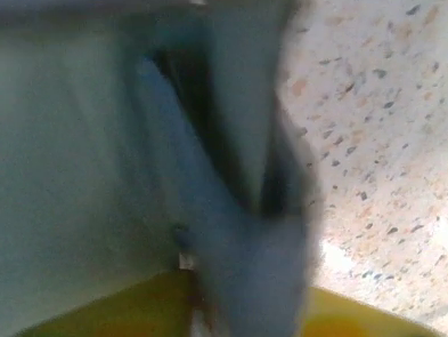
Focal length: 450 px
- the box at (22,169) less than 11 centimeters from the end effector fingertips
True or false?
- true
